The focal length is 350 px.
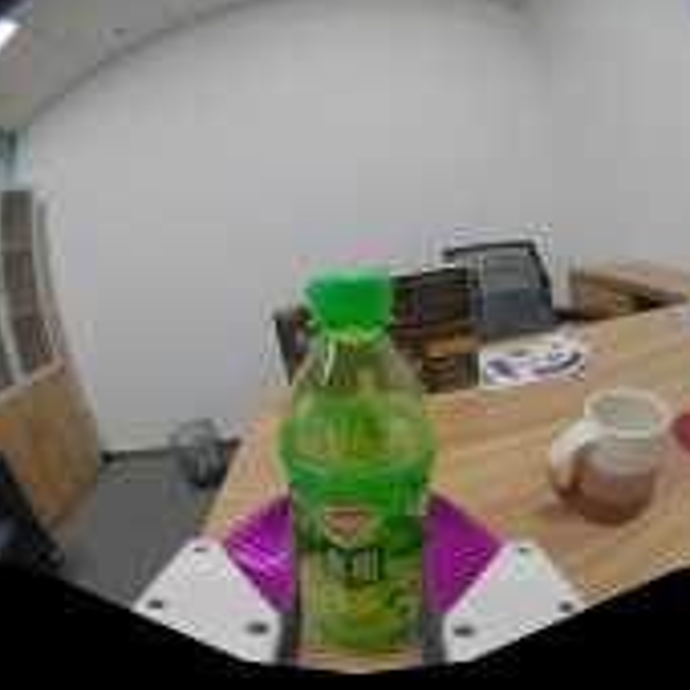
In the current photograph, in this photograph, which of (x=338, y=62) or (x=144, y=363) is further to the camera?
(x=144, y=363)

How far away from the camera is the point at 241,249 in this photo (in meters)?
1.596

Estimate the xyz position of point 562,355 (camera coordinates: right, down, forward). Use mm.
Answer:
(346, 15, 491)

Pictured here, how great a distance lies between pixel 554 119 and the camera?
4.569 ft

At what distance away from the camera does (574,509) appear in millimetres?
211

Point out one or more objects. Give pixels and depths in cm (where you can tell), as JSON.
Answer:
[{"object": "white mug", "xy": [618, 452], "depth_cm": 17.5}, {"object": "black chairs", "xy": [517, 294], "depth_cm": 116.0}, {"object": "small grey bin", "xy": [192, 448], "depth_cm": 155.0}, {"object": "wooden cabinet", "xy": [14, 326]}, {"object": "green bottle", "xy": [359, 468], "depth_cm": 8.9}]

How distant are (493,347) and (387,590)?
1.837 ft

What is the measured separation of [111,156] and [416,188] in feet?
5.486

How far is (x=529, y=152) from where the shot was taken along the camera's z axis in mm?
1459

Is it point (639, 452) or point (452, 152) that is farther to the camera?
point (452, 152)

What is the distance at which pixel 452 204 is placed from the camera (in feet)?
5.087

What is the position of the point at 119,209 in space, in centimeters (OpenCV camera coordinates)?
(-121.6, -73.1, 150.9)

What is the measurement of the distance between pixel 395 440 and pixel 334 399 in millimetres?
19

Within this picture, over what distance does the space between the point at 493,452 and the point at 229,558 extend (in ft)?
0.975

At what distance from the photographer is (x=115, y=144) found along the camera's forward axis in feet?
4.592

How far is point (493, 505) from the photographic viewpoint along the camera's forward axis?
24.8cm

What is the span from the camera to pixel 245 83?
1358 millimetres

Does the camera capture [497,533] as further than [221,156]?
No
